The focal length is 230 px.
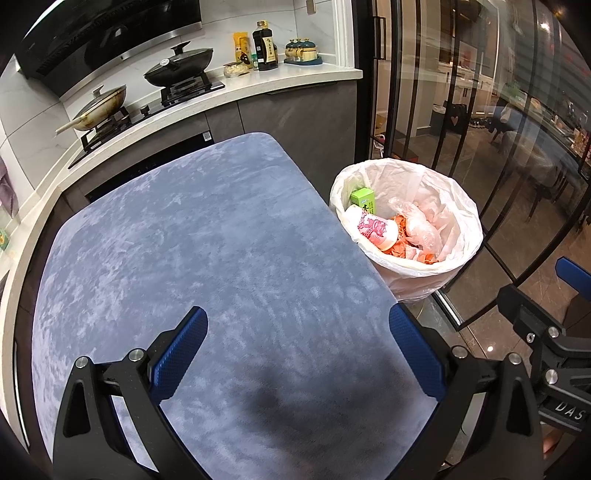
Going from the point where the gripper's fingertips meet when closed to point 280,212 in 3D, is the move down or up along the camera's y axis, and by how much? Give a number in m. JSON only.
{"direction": "up", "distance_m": 0.073}

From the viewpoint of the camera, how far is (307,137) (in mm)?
896

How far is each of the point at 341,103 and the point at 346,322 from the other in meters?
0.916

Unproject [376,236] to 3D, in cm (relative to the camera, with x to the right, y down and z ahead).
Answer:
(13.3, -0.4, 36.1)

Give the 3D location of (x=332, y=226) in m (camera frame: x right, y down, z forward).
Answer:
(0.048, -0.018, 0.302)

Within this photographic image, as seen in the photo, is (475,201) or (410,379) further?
(475,201)

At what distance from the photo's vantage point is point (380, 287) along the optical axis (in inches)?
9.52

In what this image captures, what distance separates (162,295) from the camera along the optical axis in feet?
0.823

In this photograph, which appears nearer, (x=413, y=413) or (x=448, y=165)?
(x=413, y=413)

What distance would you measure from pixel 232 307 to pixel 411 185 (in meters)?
0.397

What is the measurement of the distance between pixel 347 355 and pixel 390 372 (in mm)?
48

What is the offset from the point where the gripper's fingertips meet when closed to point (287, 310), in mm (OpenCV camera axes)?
(-10, 41, 102)

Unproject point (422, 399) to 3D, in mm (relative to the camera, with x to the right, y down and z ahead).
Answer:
(123, 157, 157)

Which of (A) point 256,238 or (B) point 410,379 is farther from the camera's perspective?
(A) point 256,238

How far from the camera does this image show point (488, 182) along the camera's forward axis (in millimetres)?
493

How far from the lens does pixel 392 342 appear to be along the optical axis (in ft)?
0.658

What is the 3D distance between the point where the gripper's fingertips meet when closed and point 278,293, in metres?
0.120

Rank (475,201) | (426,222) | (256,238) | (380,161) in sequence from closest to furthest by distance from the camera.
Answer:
(256,238) < (426,222) < (380,161) < (475,201)

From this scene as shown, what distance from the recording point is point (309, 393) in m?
0.177

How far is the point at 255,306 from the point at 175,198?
0.887 ft

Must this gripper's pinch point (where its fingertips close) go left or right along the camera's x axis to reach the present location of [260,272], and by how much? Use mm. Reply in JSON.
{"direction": "left", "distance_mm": 42}

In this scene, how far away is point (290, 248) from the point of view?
28.4 centimetres

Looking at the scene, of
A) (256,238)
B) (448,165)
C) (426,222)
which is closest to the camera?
(256,238)

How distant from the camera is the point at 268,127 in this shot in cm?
79.9

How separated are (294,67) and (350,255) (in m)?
1.000

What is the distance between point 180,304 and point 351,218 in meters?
0.283

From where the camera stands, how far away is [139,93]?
83.2 cm
